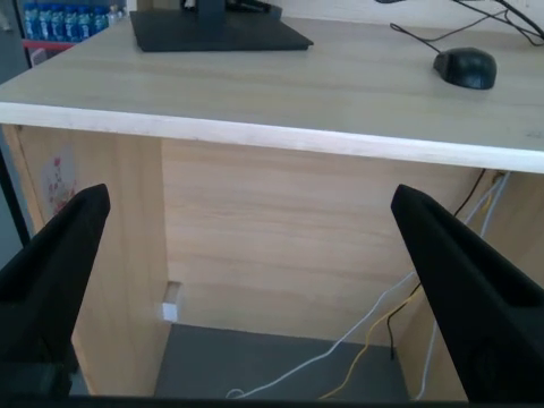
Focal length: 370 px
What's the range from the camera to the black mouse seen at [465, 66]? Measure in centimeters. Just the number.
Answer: 39.0
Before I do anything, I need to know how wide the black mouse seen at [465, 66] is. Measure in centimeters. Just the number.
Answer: 4.2
